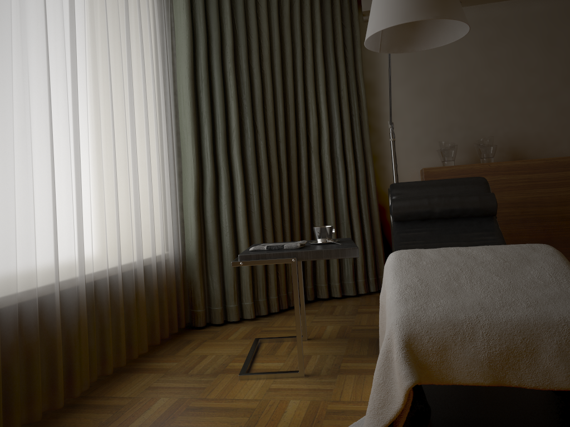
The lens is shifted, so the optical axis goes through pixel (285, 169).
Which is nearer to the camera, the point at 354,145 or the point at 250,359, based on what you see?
the point at 250,359

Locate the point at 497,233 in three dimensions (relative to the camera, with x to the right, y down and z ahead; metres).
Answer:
(1.13, 0.34, 2.60)

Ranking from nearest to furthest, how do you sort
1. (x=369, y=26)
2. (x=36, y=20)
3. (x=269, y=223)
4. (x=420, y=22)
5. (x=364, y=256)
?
(x=36, y=20)
(x=369, y=26)
(x=420, y=22)
(x=269, y=223)
(x=364, y=256)

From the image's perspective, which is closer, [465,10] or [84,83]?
[84,83]

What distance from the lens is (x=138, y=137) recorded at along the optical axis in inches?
103

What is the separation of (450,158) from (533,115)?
801 millimetres

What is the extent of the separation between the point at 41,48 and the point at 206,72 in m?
1.28

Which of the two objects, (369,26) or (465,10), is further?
(465,10)

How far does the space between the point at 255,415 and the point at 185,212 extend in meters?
1.52

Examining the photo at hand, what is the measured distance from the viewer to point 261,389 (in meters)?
1.94

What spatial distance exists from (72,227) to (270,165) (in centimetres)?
158

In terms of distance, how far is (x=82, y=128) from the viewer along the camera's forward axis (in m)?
2.12

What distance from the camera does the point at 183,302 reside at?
9.46 feet

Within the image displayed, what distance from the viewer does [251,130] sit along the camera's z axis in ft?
10.5

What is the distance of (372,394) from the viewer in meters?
1.49

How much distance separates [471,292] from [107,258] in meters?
1.51

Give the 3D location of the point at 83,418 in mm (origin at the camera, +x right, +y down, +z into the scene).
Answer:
(-731, 906, 1782)

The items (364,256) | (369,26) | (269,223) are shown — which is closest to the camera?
(369,26)

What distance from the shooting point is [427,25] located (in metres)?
2.33

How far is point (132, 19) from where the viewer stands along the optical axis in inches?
104

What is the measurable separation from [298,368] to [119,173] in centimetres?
123

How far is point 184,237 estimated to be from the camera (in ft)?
9.91

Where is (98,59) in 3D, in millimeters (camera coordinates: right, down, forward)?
(-864, -509, 2281)
